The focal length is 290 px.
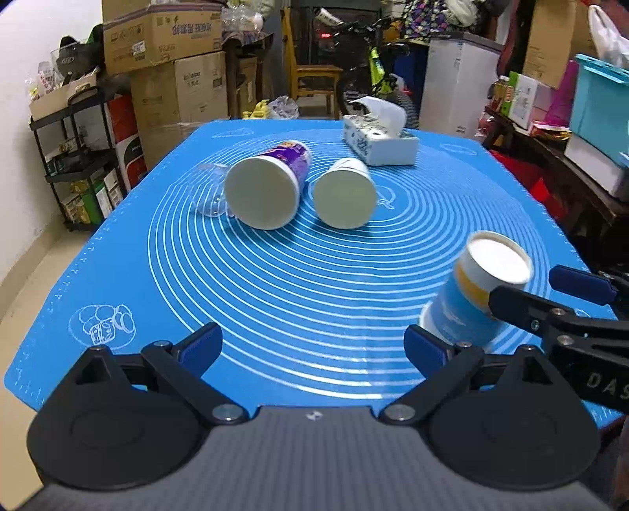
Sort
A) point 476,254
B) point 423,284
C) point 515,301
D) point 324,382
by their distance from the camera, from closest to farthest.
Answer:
1. point 515,301
2. point 476,254
3. point 324,382
4. point 423,284

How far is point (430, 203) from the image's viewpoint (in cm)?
36.7

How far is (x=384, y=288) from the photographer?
25.4 cm

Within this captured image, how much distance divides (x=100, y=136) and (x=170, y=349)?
1217mm

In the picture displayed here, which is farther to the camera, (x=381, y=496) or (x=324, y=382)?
(x=324, y=382)

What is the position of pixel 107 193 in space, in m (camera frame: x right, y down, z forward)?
(-0.837, -0.249, 0.951)

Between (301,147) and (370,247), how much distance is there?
15.6cm

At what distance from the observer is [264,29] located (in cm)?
159.2

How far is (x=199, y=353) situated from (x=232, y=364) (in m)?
0.09

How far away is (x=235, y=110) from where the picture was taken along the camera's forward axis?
4.288 feet

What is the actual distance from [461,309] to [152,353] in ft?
0.58

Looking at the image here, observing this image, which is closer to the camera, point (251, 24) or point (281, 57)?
point (251, 24)

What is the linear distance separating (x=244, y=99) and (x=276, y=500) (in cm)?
179.3

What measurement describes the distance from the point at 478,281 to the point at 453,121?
154.5 cm

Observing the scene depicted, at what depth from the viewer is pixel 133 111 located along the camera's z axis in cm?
92.8

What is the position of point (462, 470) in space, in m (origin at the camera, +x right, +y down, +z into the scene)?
(0.027, 0.039, 0.038)

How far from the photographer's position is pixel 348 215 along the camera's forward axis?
0.30m

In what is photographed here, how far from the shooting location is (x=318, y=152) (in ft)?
1.57

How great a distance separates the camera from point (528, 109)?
2.550 ft

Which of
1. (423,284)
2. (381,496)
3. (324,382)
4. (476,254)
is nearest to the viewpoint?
(381,496)

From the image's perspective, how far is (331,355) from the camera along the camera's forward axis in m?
0.20

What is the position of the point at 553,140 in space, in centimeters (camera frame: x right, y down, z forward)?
(82.4, -39.9, 70.2)

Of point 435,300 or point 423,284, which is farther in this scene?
point 423,284
